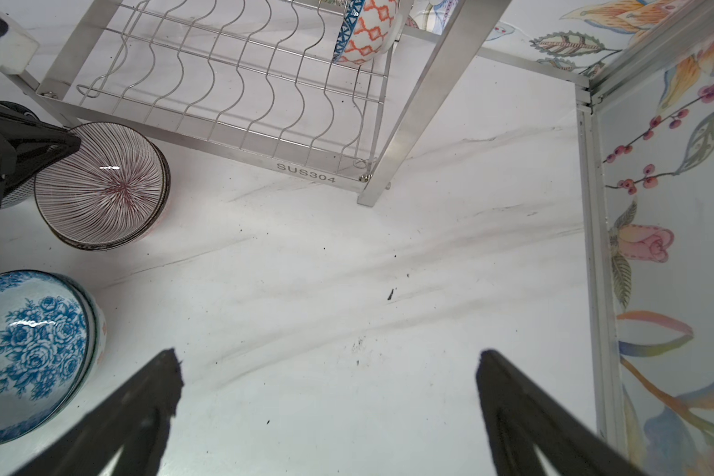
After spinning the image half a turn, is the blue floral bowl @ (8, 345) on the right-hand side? Yes
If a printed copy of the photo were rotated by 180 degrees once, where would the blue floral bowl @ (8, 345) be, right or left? Right
